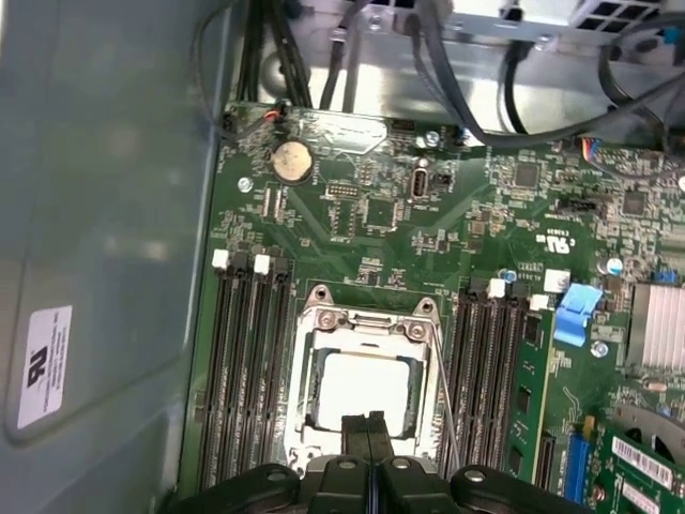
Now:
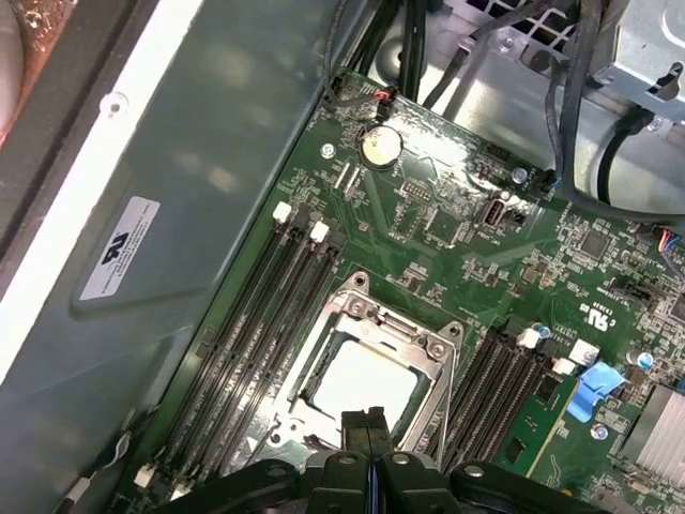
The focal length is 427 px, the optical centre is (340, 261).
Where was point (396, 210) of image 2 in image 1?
[329, 215]
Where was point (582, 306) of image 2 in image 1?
[538, 238]
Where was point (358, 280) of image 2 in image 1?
[319, 293]
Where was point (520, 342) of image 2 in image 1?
[490, 294]
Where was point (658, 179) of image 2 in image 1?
[565, 91]
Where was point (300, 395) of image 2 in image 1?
[305, 423]
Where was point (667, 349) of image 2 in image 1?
[632, 247]
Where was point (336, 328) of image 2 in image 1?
[315, 347]
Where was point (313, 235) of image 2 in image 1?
[256, 269]
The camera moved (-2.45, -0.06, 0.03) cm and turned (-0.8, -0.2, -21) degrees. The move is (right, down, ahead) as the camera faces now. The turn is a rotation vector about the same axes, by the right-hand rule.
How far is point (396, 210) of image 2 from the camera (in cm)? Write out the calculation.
Match in image 1: (329, 215)
Lens distortion: small
Without the rotation = (329, 215) rotated by (0.8, 0.2, 21) degrees = (349, 208)
Disparity in x = 349 - 396 = -47 px
Pixels from centre = 349 - 340 = 9 px
Depth = (focal length * move right - pixels from centre * move ahead) / disparity = (427 * (-2.45) - 9 * 0.03) / (-47) = (-1046.15 - 0.27) / (-47) = -1046.42 / (-47) = 22.3 cm
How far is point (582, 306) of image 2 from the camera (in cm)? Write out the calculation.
Match in image 1: (538, 238)
Lens distortion: small
Without the rotation = (538, 238) rotated by (0.8, 0.2, 21) degrees = (536, 305)
Disparity in x = 536 - 582 = -46 px
Pixels from centre = 536 - 340 = 196 px
Depth = (focal length * move right - pixels from centre * move ahead) / disparity = (427 * (-2.45) - 196 * 0.03) / (-46) = (-1046.15 - 5.88) / (-46) = -1052.03 / (-46) = 22.9 cm
